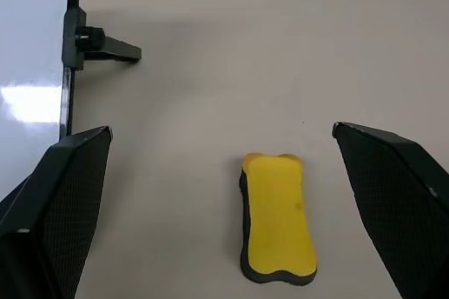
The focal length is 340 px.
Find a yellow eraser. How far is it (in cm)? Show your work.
Position in the image: (278, 249)
Opposite edges: (277, 156), (278, 280)
Size in pixels = sqrt((278 - 277)**2 + (280 - 156)**2) = 124 px
Real size ~ 7.0 cm
Depth = focal length * real size / size in pixels = 340 * 7.0 / 124 = 19.2 cm
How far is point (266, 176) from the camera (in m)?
0.21
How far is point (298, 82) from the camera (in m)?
0.28
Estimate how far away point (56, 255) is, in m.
0.07
